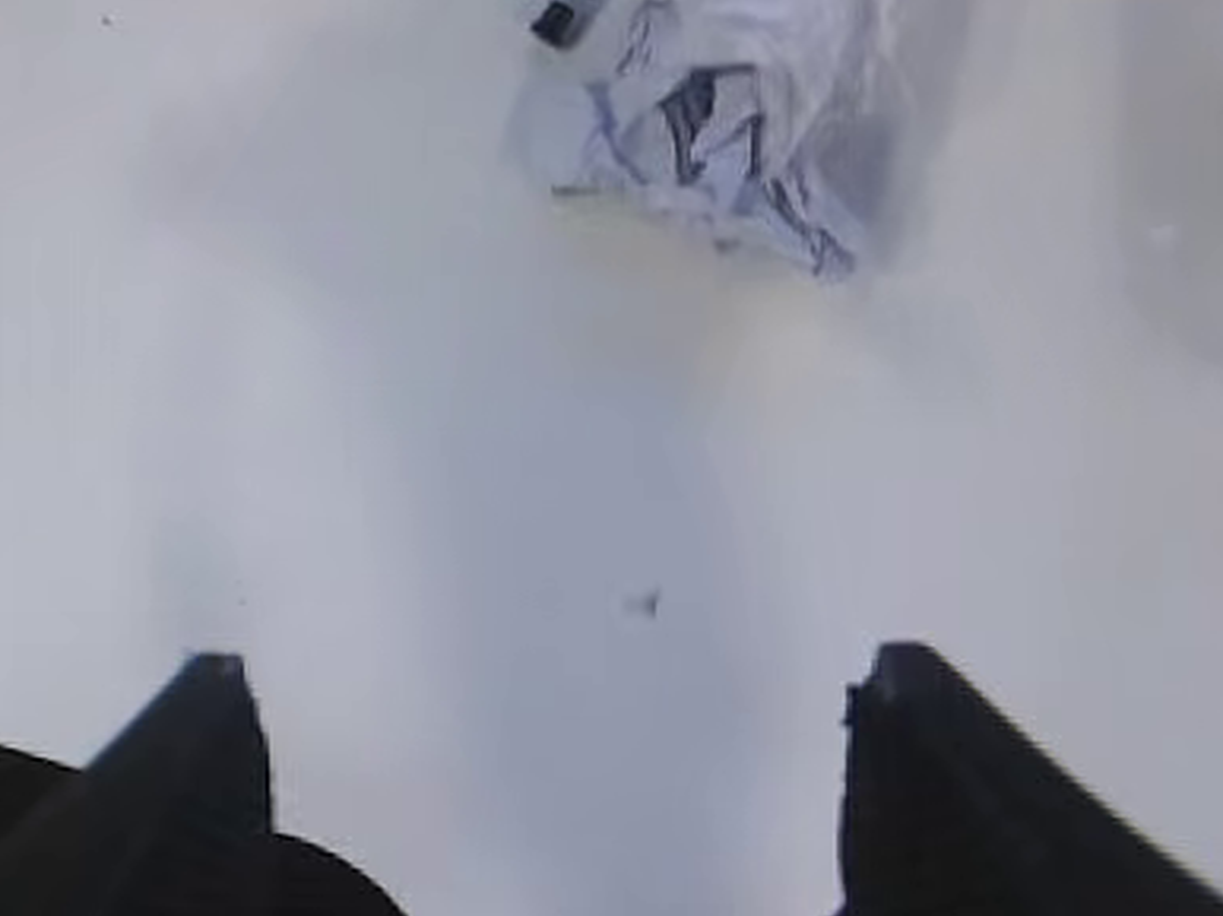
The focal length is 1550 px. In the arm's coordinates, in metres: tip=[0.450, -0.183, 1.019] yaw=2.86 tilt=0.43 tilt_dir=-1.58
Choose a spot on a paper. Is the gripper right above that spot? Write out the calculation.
Paper: pixel (746, 80)
Where the gripper would land: (654, 469)
Error right in the image: about 0.020 m
Error up in the image: about 0.080 m
Image right, in the arm's axes = (cos(yaw), sin(yaw)) = (cos(2.86), sin(2.86)) = (-0.961, 0.278)
Image up, in the arm's axes = (-sin(yaw), cos(yaw)) = (-0.278, -0.961)
Move = error right * image right + error up * image up = 0.020 * (-0.961, 0.278) + 0.080 * (-0.278, -0.961) = (-0.041, -0.071) m
New position = tip + move = (0.450, -0.183) + (-0.041, -0.071) = (0.409, -0.254) m
Length of the move = sqrt((-0.041)^2 + (-0.071)^2) = 0.082 m
Lined up (within 0.02 m)? 0.082 >= 0.02, so no
